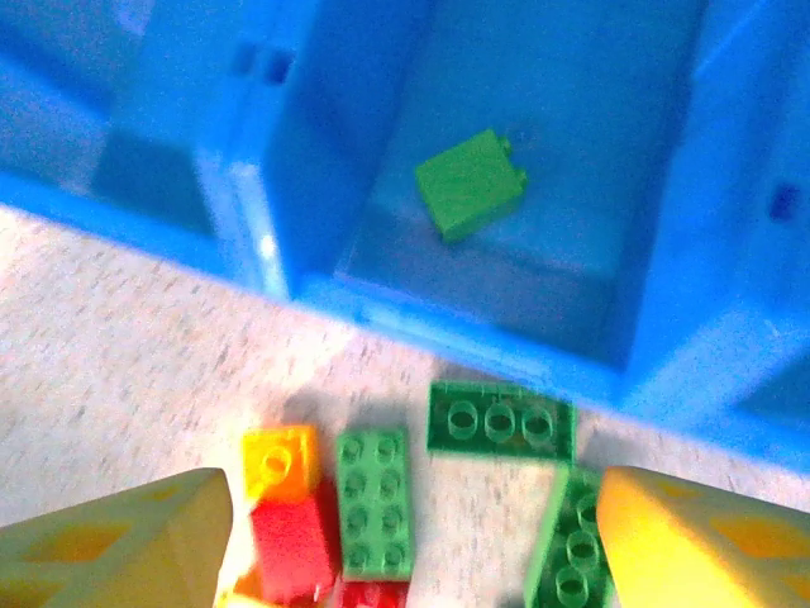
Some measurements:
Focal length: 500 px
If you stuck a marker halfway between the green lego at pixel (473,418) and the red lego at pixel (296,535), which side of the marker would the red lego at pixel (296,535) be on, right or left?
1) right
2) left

2)

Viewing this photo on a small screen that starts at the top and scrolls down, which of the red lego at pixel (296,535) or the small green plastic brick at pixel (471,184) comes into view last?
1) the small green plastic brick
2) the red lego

2)

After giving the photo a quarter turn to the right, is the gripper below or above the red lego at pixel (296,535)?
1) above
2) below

2)

